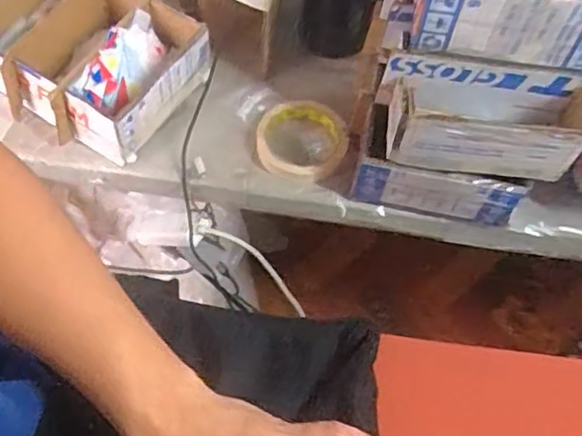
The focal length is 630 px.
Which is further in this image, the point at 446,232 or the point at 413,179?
the point at 446,232

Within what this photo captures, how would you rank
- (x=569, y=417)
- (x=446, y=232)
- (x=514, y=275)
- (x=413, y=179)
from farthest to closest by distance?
(x=514, y=275) → (x=446, y=232) → (x=413, y=179) → (x=569, y=417)

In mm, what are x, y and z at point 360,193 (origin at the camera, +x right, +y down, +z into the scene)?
(70, -25, 640)

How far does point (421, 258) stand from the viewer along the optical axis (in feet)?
4.717

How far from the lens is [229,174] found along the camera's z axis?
66.3 centimetres

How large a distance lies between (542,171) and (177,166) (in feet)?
1.175

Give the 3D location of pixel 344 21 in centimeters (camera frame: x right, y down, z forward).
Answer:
(6.4, -23.8, 76.6)

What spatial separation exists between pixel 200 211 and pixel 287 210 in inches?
4.78

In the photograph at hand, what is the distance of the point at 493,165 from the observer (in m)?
0.565

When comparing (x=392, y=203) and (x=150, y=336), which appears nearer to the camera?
(x=150, y=336)

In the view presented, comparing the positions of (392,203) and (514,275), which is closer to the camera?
(392,203)

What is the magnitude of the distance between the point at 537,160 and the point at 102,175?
0.435 m

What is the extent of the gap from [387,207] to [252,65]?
0.768ft

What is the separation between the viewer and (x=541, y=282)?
138.0 cm

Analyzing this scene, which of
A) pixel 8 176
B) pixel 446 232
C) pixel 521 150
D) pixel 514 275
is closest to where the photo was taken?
pixel 8 176

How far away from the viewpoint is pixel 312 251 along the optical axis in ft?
4.846

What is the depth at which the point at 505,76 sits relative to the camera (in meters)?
0.547

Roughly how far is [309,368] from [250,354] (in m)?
0.044

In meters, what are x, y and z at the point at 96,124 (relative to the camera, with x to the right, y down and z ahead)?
(-0.198, -0.095, 0.630)

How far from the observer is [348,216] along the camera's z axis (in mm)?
663

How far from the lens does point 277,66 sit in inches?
30.56

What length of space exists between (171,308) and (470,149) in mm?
286

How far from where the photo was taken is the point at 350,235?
1.442 m
